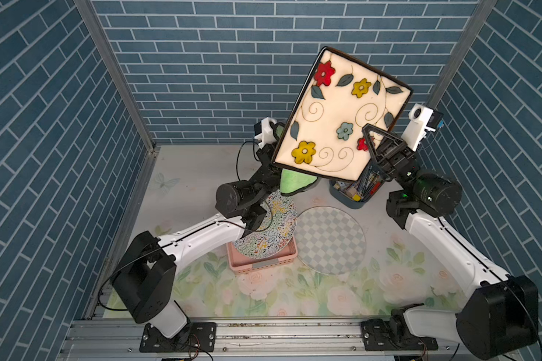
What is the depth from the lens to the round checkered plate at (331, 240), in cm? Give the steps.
Real size ≈ 24.9 cm
Edge pixels: (331, 206), (331, 275)
Size in pixels = 275 − 206 = 69 px
Focal length ≈ 270 px
Depth = focal length × real size / size in pixels = 270 × 24.9 / 69 = 97.4 cm
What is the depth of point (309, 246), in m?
0.924
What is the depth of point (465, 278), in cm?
45.3
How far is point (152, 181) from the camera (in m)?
1.105
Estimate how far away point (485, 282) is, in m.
0.429
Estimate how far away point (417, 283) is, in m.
0.879
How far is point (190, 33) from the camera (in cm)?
88.6
